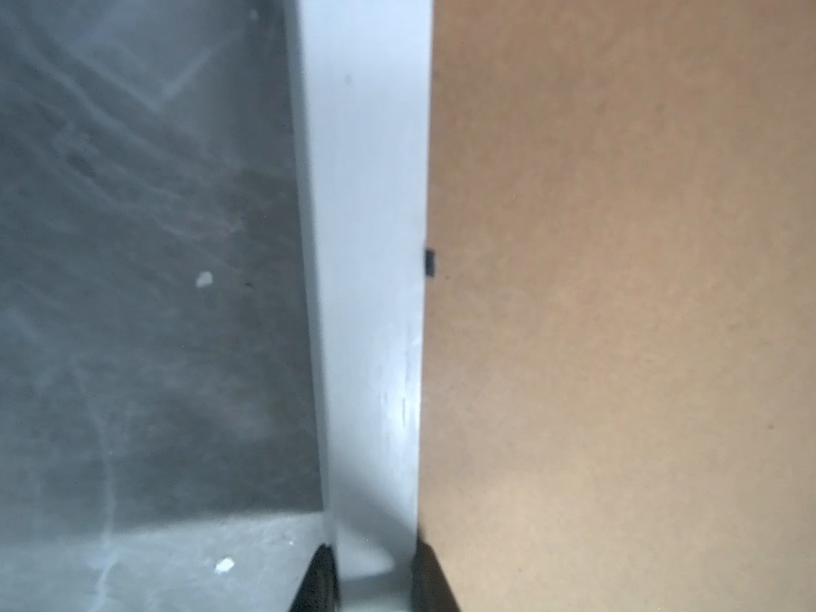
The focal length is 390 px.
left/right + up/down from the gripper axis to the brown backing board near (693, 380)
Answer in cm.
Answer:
7.7 right; 3.8 up
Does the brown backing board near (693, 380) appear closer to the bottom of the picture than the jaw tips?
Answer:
no
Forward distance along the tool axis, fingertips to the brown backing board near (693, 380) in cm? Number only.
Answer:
1.8
